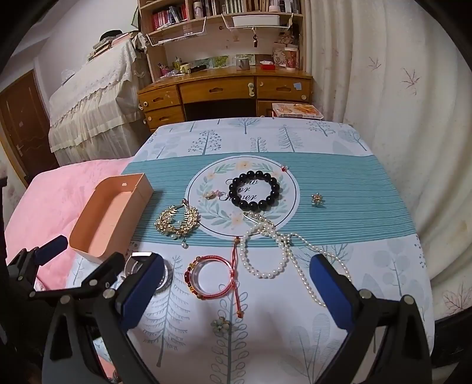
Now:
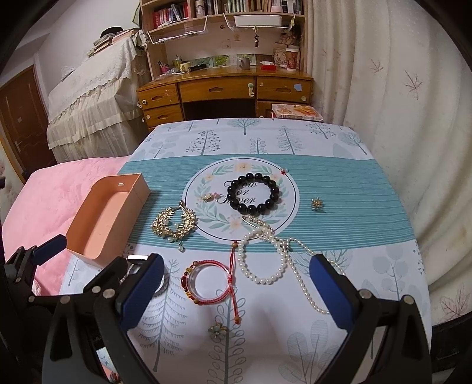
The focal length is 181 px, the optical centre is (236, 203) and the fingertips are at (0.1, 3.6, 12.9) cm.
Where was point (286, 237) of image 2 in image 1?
[287, 232]
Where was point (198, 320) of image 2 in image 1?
[201, 315]
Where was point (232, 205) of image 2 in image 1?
[234, 202]
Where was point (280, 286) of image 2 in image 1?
[281, 280]
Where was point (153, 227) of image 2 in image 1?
[157, 225]
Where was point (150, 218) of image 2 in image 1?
[154, 216]
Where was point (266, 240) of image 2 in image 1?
[267, 235]
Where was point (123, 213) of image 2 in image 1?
[127, 212]
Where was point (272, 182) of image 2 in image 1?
[273, 179]
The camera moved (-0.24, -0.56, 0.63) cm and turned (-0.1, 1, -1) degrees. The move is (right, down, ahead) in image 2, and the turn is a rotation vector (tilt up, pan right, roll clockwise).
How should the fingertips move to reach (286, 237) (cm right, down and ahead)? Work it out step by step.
In image 1: (287, 232)
Lens distortion: small
With the camera's turn undone = (287, 232) rotated by (0.1, -1, 1) degrees = (283, 232)
Shift in y = 232 - 237 = -5 px, too small to triangulate
Depth ≈ 25.2 cm
Right of the camera ≈ 7.2 cm
Down from the camera ≈ 4.9 cm
From the fingertips = (right, down, depth) - fingertips = (7.2, 4.9, 25.2) - (0.1, 3.6, 12.9) = (7.1, 1.3, 12.3) cm
Would closing now pinch that exact spot? no
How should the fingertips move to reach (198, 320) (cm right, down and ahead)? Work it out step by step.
In image 1: (201, 315)
Lens distortion: too large to triangulate
Depth ≈ 18.3 cm
Right of the camera ≈ -4.7 cm
Down from the camera ≈ 14.2 cm
From the fingertips = (right, down, depth) - fingertips = (-4.7, 14.2, 18.3) - (0.1, 3.6, 12.9) = (-4.8, 10.6, 5.4) cm
Would closing now pinch that exact spot? no
